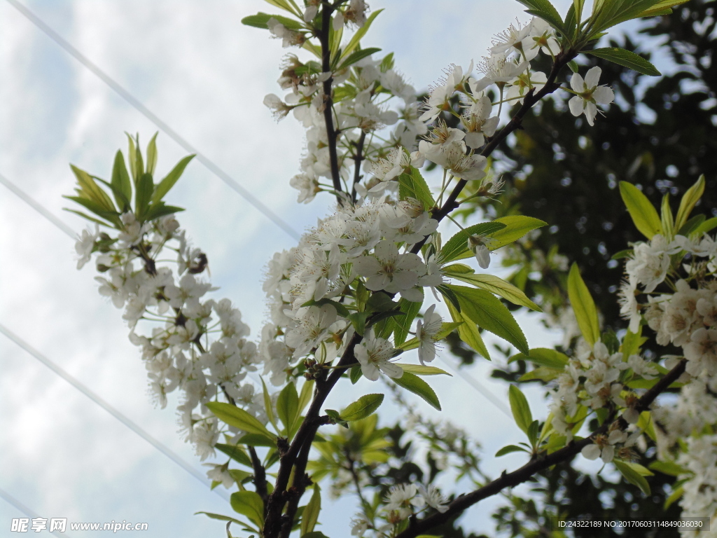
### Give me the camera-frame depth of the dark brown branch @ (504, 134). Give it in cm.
About 30.2 centimeters

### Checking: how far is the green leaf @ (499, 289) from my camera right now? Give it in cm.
About 33.7 centimeters

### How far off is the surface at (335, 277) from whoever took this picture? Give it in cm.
About 29.3 centimeters

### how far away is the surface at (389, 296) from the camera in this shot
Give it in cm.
About 29.4 centimeters

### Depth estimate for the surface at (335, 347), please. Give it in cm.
About 31.4 centimeters

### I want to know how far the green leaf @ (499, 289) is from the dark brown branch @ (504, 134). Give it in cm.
About 7.1 centimeters

